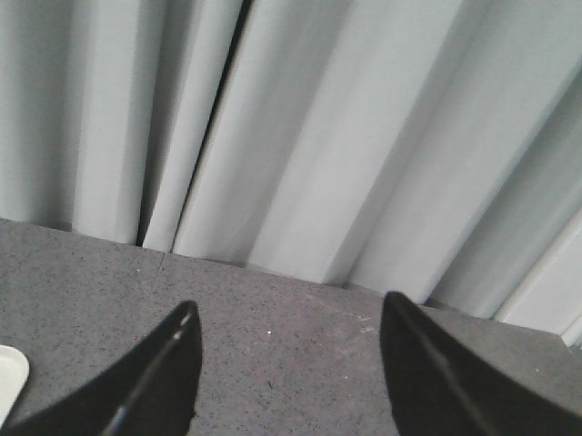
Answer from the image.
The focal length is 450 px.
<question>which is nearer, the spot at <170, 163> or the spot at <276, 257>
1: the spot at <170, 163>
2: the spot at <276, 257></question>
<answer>1</answer>
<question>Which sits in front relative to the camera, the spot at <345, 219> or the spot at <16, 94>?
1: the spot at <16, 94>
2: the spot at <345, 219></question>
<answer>1</answer>
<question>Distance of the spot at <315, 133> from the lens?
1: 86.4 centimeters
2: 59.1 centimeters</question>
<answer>2</answer>
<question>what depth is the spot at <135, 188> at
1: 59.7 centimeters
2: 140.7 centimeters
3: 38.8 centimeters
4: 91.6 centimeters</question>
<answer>1</answer>
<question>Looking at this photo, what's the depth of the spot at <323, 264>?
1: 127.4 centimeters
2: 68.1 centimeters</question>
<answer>2</answer>
